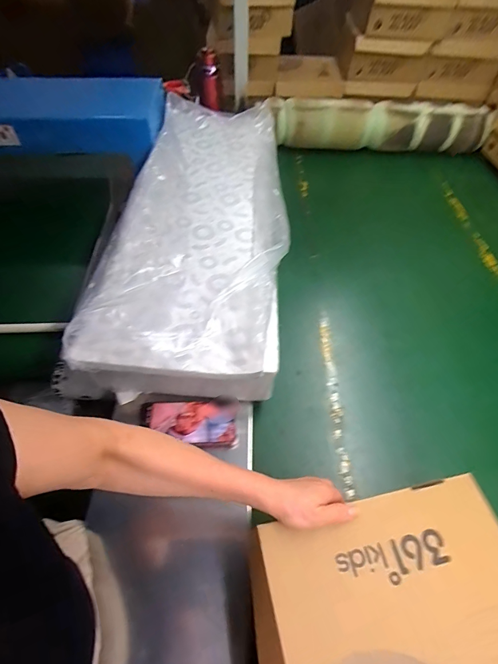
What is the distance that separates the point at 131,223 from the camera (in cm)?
71.3

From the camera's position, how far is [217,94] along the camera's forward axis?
112.0 cm

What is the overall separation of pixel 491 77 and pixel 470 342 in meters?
1.037

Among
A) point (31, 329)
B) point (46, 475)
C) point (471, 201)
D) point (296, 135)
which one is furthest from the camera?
point (296, 135)

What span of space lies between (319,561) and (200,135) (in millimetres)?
1056

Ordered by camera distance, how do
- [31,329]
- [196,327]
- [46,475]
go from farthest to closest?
[31,329], [196,327], [46,475]

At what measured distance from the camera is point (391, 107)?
1.153 m

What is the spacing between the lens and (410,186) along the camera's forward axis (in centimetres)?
113.9

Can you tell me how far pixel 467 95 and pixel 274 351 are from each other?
130.7cm

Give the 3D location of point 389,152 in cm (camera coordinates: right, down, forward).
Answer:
(48.4, -61.8, 124.3)

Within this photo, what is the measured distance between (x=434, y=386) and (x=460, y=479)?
27.4cm

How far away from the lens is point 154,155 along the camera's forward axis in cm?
87.3

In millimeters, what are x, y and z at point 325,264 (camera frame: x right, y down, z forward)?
(192, -171, 907)

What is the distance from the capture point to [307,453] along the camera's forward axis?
620 millimetres

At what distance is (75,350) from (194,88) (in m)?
0.961

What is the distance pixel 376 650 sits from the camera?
0.375m

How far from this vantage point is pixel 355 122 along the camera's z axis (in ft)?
3.826

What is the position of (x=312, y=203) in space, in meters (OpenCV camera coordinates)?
(0.185, -0.375, 1.053)

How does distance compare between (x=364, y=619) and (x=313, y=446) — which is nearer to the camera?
(x=364, y=619)

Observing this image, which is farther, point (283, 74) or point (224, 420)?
point (283, 74)

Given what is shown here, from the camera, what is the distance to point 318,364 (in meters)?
0.713

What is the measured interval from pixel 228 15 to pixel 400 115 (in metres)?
0.612

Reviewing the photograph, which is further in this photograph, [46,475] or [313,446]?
[313,446]
